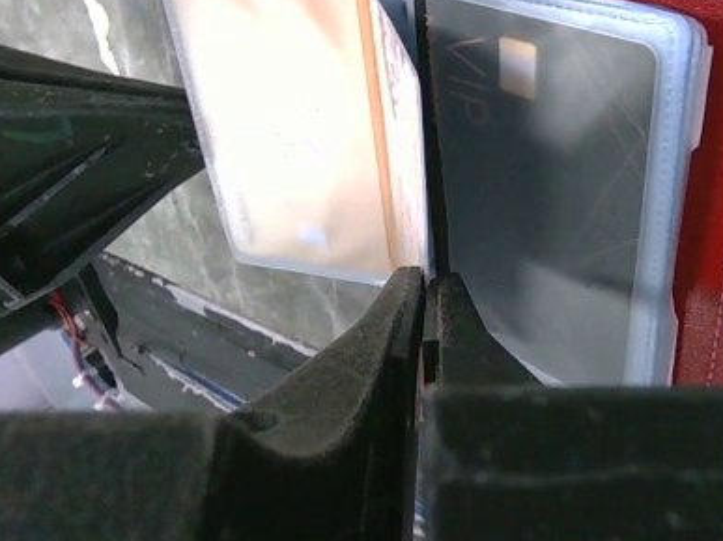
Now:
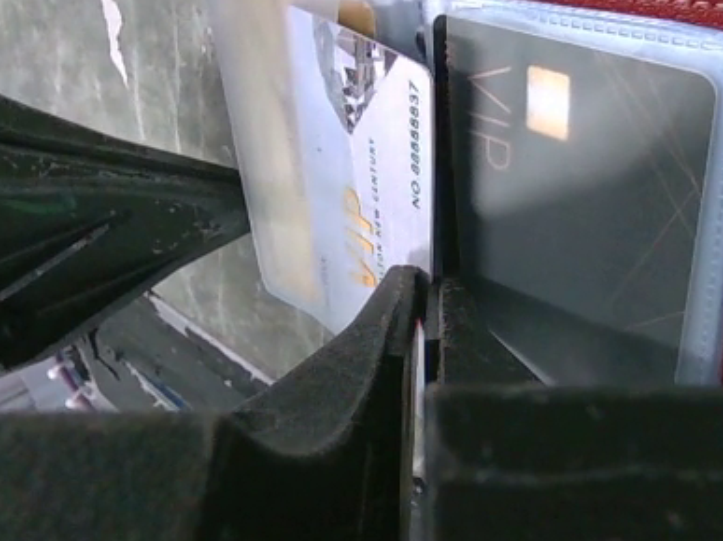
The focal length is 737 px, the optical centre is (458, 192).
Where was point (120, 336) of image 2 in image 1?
[141, 331]
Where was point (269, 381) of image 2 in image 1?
[290, 343]
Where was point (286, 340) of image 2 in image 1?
[302, 298]
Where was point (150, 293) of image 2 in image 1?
[166, 281]
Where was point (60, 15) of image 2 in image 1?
[46, 26]
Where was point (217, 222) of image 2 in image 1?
moved
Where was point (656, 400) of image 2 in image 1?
on the gripper
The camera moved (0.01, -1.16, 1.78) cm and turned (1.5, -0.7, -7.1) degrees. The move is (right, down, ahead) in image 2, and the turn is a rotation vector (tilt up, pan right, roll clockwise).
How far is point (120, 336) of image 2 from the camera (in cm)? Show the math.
Match in image 1: (141, 331)
Lens distortion: small
Corrected for the turn = (141, 331) rotated by (-1.5, 0.7, 7.1) degrees = (134, 310)
Shift in y = 310 - 336 = -26 px
Pixels from centre = 310 - 192 = 118 px
Depth = (focal length · move down - pixels from centre · move ahead) / shift = (737 · (-1.16) - 118 · 1.78) / (-26) = (-854.92 - 210.04) / (-26) = -1064.96 / (-26) = 41.0 cm
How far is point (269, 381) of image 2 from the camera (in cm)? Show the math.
Match in image 1: (290, 343)
Lens distortion: small
Corrected for the turn = (290, 343) rotated by (-1.5, 0.7, 7.1) degrees = (280, 341)
Shift in y = 341 - 381 = -40 px
Pixels from centre = 341 - 192 = 149 px
Depth = (focal length · move down - pixels from centre · move ahead) / shift = (737 · (-1.16) - 149 · 1.78) / (-40) = (-854.92 - 265.22) / (-40) = -1120.14 / (-40) = 28.0 cm
